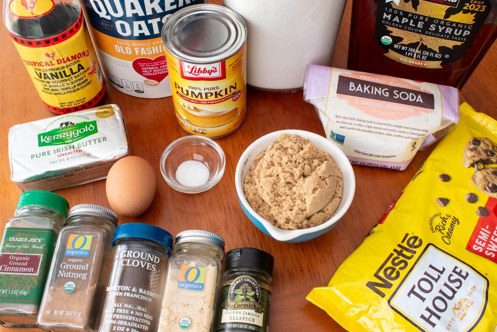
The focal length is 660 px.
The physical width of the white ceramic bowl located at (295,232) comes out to 4.3 in.
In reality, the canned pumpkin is 2.9 in wide.
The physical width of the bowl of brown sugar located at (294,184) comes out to 4.3 in.
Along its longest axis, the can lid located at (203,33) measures 3.1 in.
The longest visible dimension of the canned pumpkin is 5.0 in.
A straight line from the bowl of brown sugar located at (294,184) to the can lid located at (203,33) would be 6.5 in long.
